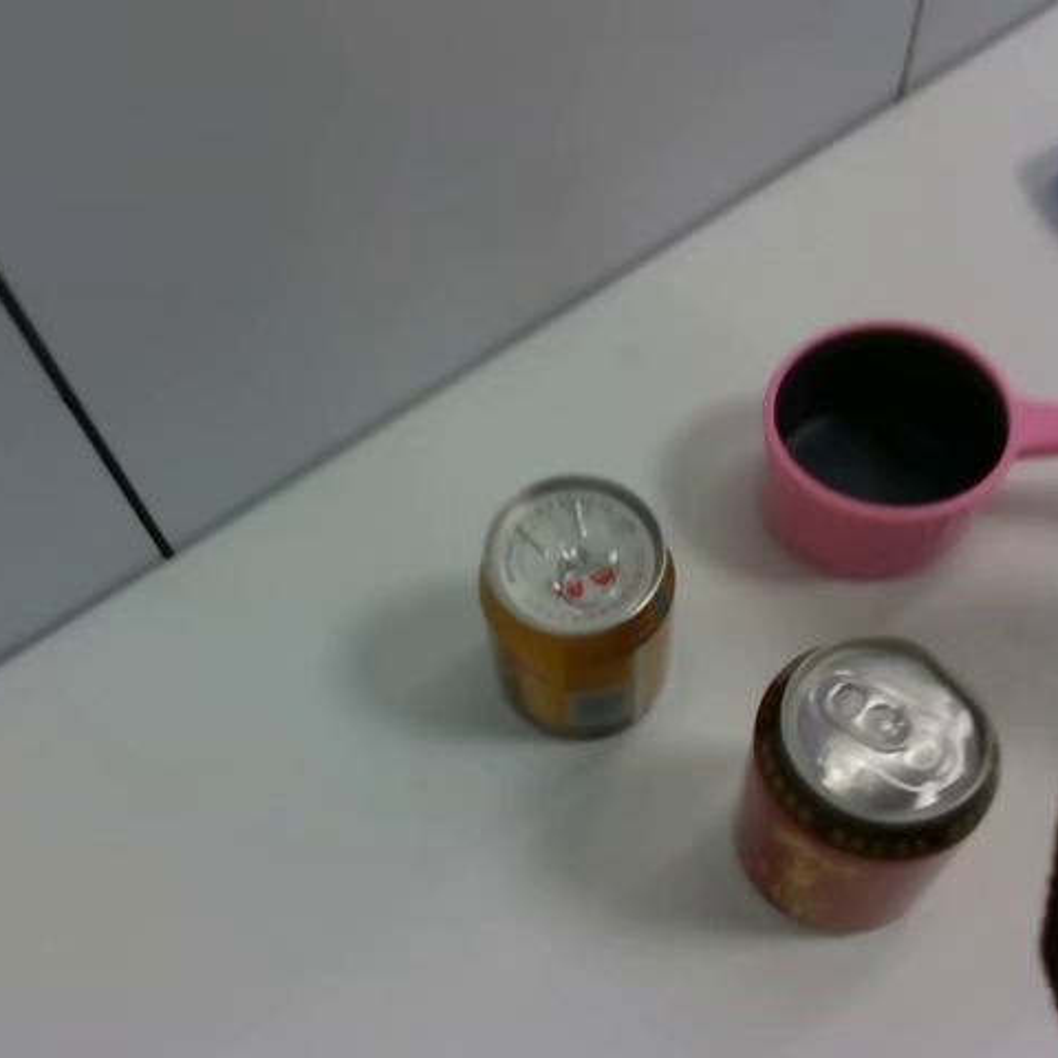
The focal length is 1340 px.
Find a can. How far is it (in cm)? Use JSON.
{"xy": [578, 567], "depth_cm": 41.1}
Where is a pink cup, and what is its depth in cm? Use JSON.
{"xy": [891, 428], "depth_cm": 51.2}
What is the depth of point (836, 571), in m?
0.49
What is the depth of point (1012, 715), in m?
0.46
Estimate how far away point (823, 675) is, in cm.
37.3
